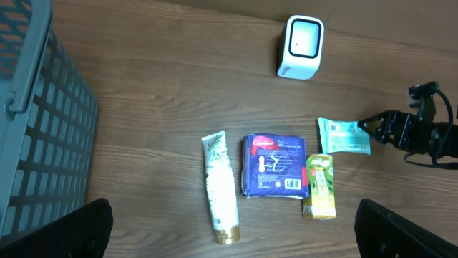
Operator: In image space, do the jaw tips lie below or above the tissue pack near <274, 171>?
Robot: below
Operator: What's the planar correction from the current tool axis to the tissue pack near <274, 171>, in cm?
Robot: right: 8.6 cm and down: 20.3 cm
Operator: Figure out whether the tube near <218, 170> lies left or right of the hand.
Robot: left
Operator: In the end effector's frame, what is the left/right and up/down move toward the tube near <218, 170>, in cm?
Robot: left: 2.3 cm and down: 19.6 cm
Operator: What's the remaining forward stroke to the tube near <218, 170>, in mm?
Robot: 297 mm
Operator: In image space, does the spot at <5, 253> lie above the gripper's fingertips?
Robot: no
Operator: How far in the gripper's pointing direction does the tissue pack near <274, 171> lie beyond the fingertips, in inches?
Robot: 12.0 in
